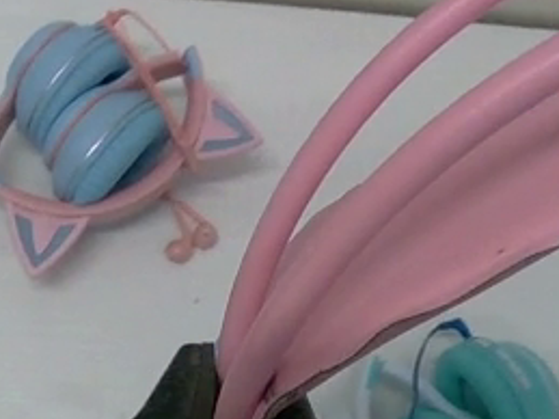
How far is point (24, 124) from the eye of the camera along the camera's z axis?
0.541 metres

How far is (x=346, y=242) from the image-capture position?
0.100 m

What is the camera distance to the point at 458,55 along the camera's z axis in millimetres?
687

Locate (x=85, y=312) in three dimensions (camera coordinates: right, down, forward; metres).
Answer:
(-0.126, 0.067, 0.549)

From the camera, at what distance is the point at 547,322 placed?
0.611 meters

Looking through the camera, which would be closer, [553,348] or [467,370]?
[467,370]

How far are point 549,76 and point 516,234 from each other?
0.062 ft

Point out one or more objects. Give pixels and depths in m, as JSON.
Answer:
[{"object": "thin pink headband", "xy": [557, 119], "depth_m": 0.107}]

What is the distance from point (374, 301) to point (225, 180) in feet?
1.650

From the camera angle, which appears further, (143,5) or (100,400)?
(143,5)

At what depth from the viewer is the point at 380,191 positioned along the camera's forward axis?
9.8 cm

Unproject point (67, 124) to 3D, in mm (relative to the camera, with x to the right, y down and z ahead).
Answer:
(-129, -51, 521)

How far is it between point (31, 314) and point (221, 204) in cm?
14.9

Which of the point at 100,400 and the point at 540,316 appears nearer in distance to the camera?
the point at 100,400

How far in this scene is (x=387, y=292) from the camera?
0.105 m

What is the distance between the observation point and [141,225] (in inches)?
22.79

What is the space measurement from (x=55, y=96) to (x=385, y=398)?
275 millimetres

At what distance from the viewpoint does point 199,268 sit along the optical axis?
1.888 ft
